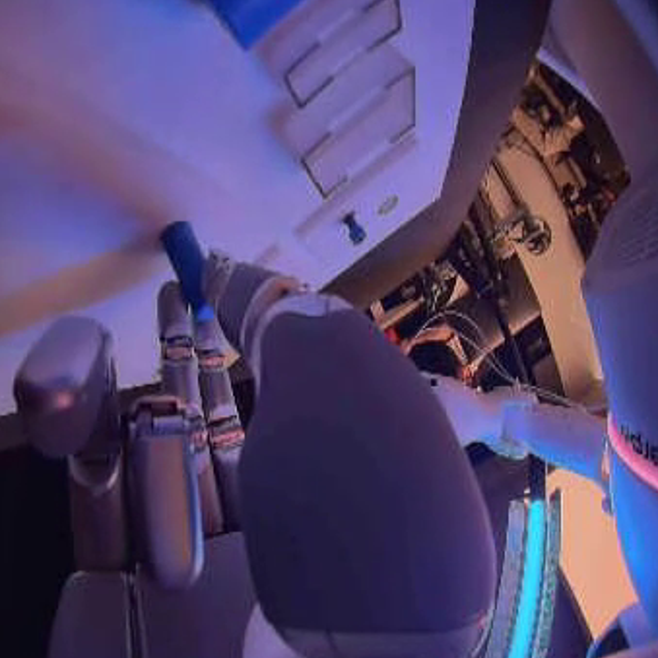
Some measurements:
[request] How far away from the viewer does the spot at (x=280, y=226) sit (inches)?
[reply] About 7.4 inches.
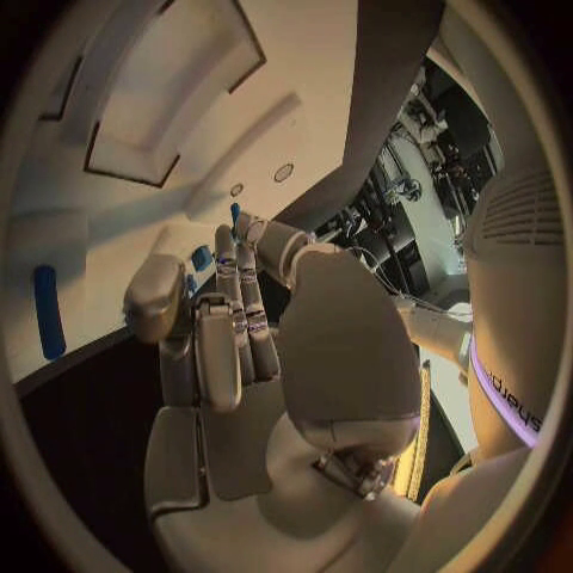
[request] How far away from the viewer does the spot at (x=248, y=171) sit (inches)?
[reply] About 4.6 inches.
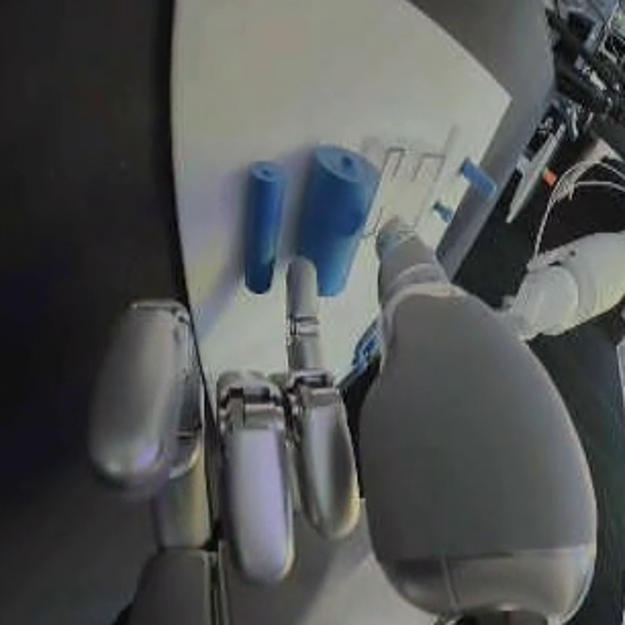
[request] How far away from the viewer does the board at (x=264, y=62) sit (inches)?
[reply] About 3.4 inches.
